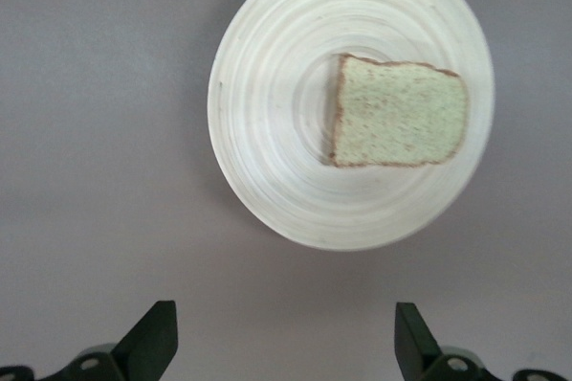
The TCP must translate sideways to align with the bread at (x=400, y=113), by 0.11 meters right.
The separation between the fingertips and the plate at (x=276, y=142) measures 0.25 meters.
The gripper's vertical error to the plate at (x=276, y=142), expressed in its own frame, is 0.09 meters up.
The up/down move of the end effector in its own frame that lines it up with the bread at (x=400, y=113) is 0.12 meters up.
